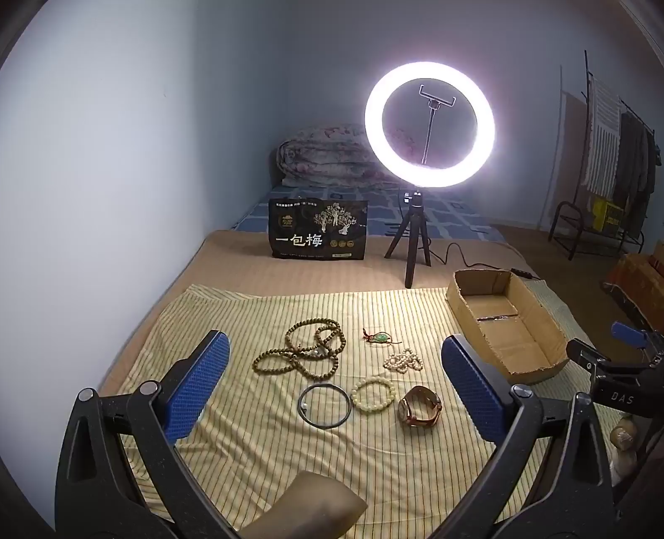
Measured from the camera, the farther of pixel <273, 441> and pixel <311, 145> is pixel <311, 145>.
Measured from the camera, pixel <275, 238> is 606 mm away.
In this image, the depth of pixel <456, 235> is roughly 798 mm.
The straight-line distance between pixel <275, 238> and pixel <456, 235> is 592 mm.
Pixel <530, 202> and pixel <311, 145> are 1828 mm apart.
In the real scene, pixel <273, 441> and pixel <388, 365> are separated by 199 mm, point to point.
